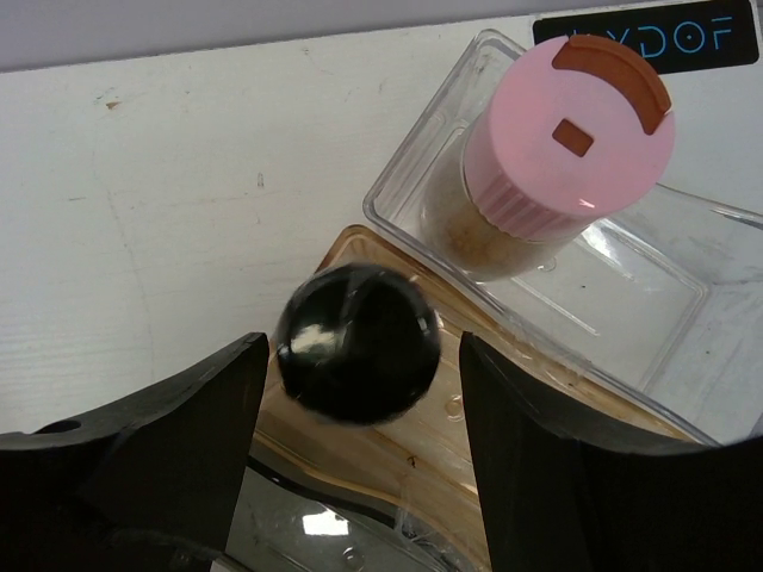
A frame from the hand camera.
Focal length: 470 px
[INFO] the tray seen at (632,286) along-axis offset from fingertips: 2.5 inches
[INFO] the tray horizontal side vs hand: right
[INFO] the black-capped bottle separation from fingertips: 1.5 inches
